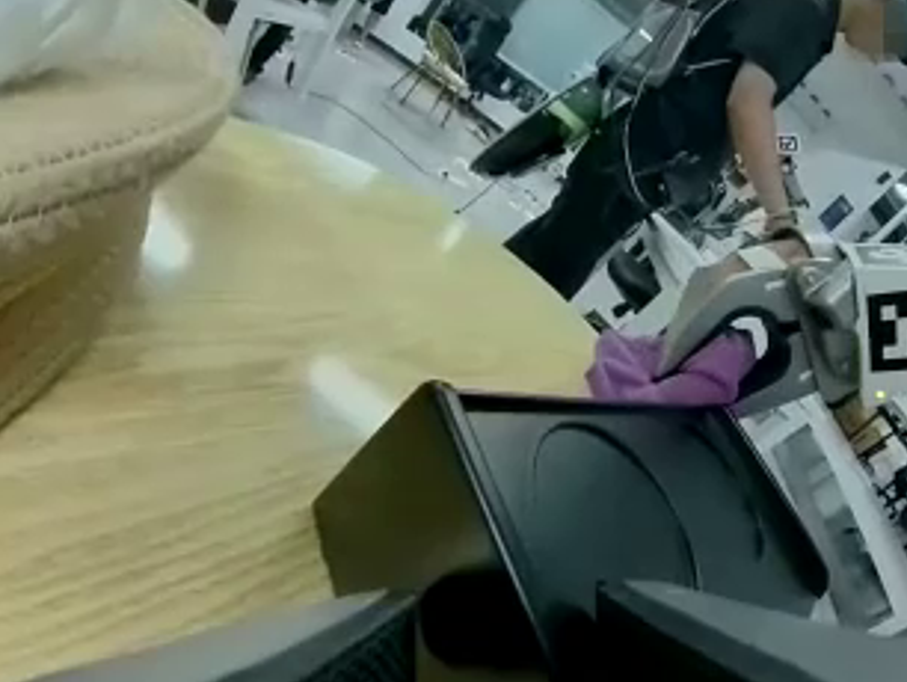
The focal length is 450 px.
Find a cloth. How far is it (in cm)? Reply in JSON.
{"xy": [709, 378], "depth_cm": 27.3}
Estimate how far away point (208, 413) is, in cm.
14.0
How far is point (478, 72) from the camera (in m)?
4.848
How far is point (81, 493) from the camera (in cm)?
9.8
